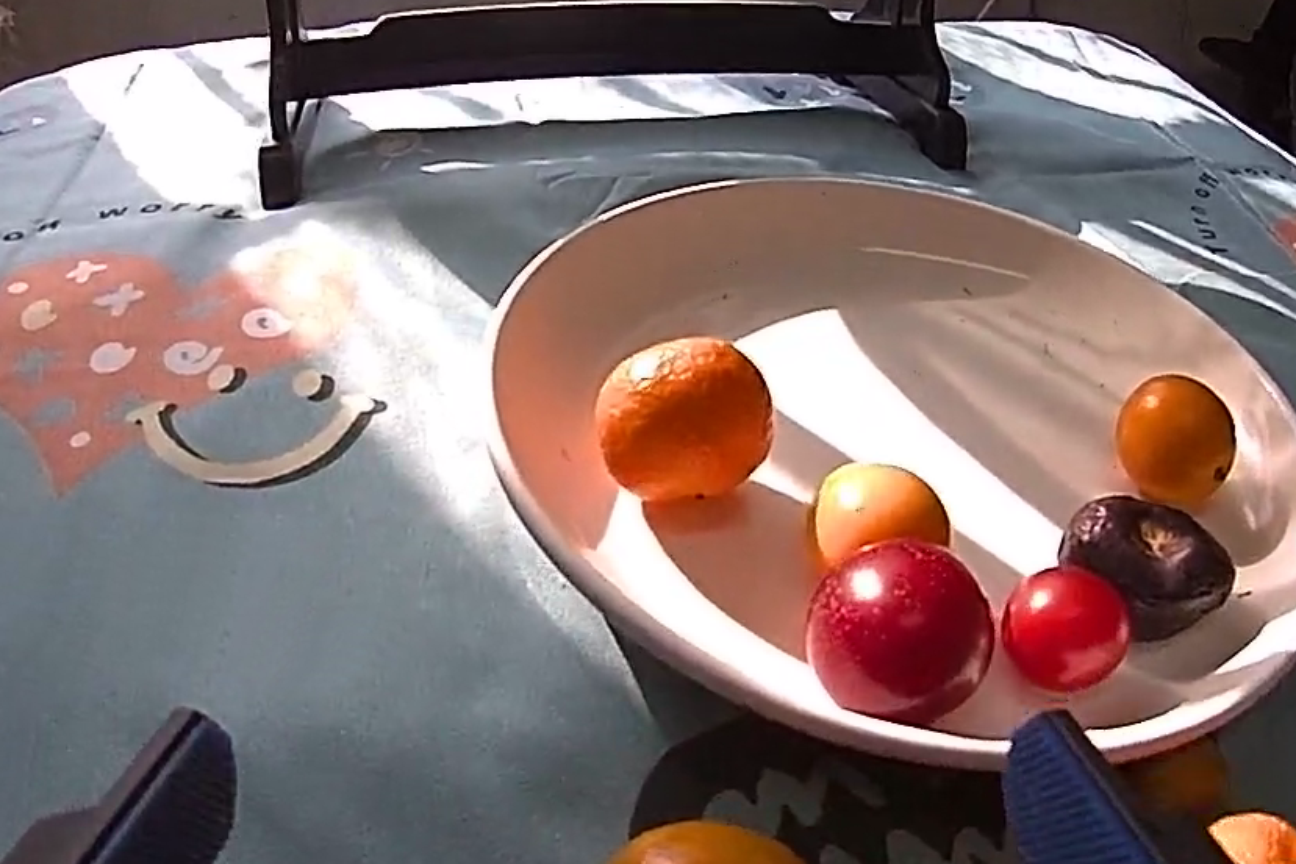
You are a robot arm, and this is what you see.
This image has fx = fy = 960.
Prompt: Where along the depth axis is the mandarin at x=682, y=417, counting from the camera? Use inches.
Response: 9.1 in

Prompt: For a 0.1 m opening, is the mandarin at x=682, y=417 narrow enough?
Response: yes

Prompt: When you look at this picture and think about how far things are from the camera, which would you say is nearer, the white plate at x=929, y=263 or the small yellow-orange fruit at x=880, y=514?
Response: the small yellow-orange fruit

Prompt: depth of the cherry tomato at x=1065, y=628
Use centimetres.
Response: 19.8 cm

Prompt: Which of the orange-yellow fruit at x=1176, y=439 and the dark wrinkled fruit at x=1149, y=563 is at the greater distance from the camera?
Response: the orange-yellow fruit

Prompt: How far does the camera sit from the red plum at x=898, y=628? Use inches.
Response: 7.3 in

